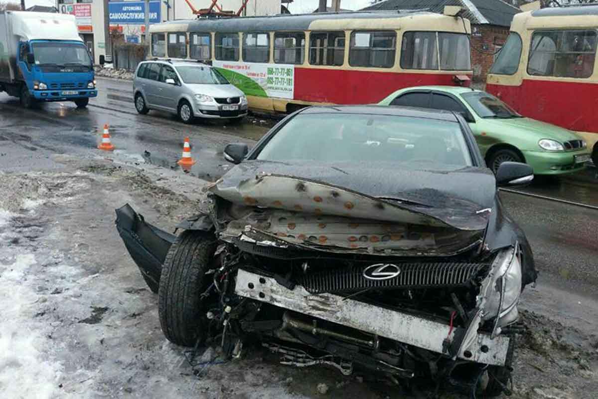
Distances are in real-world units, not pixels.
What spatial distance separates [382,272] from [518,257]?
0.89 meters

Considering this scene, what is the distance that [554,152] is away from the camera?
30.4 feet

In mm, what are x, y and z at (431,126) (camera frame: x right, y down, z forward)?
(1115, -613, 4543)

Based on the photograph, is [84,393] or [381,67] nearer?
[84,393]

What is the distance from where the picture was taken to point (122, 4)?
43031mm

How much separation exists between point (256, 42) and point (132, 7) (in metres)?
29.3

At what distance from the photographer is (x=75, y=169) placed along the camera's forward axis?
9.14 m

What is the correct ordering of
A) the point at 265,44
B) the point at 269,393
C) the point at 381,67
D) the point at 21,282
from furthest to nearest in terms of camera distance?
1. the point at 265,44
2. the point at 381,67
3. the point at 21,282
4. the point at 269,393

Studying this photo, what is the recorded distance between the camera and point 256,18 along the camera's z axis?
57.7 ft

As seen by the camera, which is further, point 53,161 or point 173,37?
point 173,37

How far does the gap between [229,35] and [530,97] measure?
10441 millimetres

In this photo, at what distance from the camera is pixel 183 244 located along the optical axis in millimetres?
3557

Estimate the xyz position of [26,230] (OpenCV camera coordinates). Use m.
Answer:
(-2.95, 0.33, 5.86)

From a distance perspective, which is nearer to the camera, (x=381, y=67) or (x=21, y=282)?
(x=21, y=282)

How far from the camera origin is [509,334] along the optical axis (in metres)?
2.78

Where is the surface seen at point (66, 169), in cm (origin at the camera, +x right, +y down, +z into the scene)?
(-393, -51, 913)

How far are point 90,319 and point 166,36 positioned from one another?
18.9 metres

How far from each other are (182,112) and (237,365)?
13.4 meters

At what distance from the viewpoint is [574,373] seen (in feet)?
12.1

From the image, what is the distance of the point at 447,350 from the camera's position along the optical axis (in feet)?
8.84

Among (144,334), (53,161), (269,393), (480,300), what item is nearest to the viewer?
(480,300)

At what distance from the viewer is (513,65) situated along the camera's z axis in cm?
1199

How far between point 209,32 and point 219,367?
1740 cm
